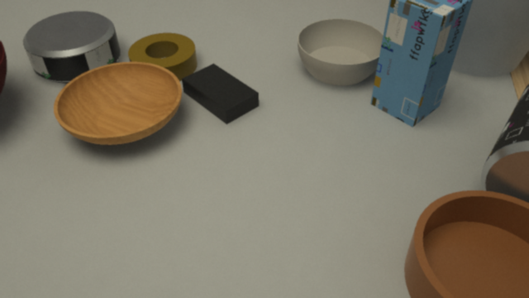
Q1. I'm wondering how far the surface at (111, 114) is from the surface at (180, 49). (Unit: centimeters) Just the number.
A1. 9.7

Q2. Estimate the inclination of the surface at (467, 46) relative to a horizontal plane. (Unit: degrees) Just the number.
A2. 80

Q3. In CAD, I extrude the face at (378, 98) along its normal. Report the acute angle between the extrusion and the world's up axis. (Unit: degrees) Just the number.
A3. 90

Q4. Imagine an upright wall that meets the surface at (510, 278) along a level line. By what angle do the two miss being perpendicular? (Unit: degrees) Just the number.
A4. 0

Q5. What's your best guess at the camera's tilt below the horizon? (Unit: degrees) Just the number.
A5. 43

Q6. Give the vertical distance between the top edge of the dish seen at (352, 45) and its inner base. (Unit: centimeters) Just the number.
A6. 2.6

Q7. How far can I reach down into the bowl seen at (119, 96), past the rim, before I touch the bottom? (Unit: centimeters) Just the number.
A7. 2.5

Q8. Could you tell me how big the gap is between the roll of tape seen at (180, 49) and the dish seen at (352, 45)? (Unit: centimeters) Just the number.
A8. 9.9

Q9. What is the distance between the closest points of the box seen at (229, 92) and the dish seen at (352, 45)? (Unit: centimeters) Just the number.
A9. 5.8

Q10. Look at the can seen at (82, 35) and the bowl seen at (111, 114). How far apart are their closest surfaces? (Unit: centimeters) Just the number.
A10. 2.6

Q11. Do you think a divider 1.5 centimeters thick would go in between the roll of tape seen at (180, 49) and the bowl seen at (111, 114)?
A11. No

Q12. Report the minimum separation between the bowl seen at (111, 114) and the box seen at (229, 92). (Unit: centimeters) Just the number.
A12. 1.3

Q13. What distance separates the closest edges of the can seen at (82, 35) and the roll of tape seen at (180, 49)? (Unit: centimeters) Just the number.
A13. 1.5

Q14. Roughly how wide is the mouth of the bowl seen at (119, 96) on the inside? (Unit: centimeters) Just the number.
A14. 9.6

